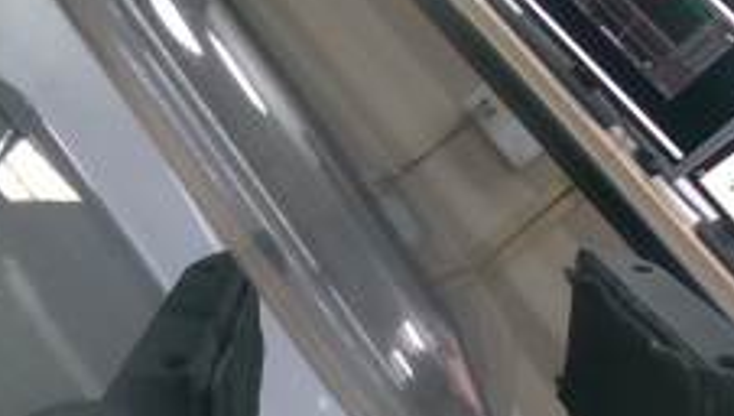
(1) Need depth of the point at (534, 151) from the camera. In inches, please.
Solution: around 53.4 in
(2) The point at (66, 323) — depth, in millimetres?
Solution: around 242 mm
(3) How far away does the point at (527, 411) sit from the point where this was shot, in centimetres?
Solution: around 147.2 cm
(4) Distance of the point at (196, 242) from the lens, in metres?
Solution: around 0.327 m
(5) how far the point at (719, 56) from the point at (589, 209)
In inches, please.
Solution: around 19.0 in
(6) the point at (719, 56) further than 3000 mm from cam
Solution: no
